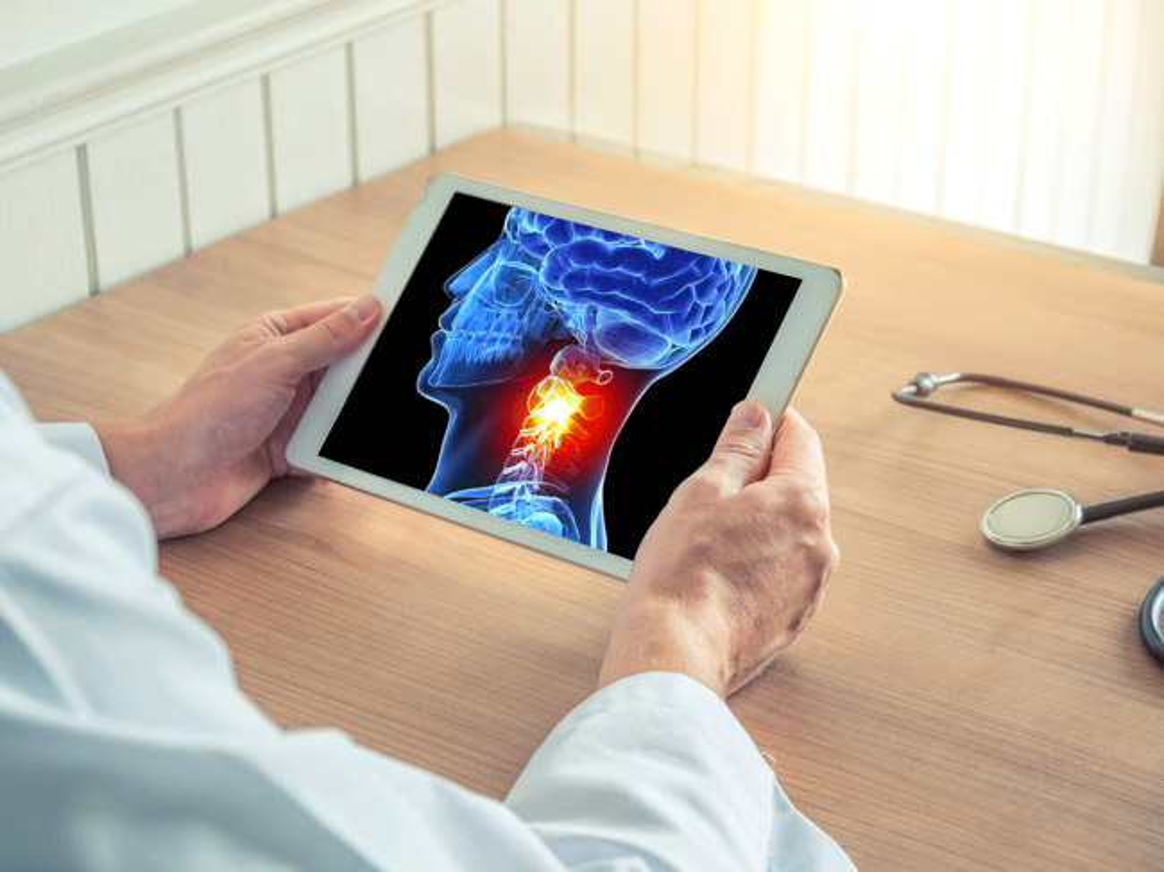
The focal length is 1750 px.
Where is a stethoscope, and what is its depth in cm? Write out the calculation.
Location: (1055, 505)
Endpoints: (919, 373), (1163, 588)
Apparent size = sqrt((1163 - 919)^2 + (588 - 373)^2) = 325 px
Real size ≈ 16.2 cm
Distance from the camera = focal length * real size / apparent size = 1750 * 16.2 / 325 = 87.2 cm
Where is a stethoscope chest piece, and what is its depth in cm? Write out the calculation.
Location: (1032, 520)
Endpoints: (982, 529), (1082, 509)
Apparent size = sqrt((1082 - 982)^2 + (529 - 509)^2) = 102 px
Real size ≈ 5.1 cm
Distance from the camera = focal length * real size / apparent size = 1750 * 5.1 / 102 = 87.5 cm
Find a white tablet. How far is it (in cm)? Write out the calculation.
Location: (556, 369)
Endpoints: (298, 428), (835, 305)
Apparent size = sqrt((835 - 298)^2 + (428 - 305)^2) = 551 px
Real size ≈ 26.8 cm
Distance from the camera = focal length * real size / apparent size = 1750 * 26.8 / 551 = 85.1 cm
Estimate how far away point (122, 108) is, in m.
1.051
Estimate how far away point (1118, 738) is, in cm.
76.2
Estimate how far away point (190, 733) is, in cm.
51.9
